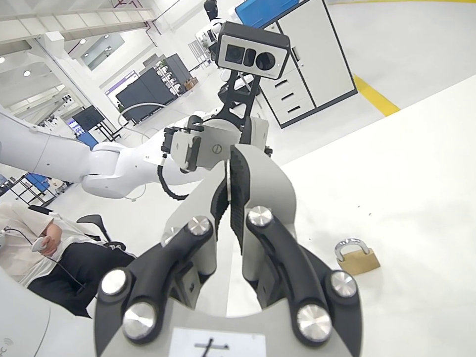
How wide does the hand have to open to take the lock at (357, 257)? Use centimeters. 4.5
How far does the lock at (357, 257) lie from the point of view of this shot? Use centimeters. 28.7
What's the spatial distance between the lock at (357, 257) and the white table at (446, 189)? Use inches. 6.2
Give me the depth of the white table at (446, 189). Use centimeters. 30.5
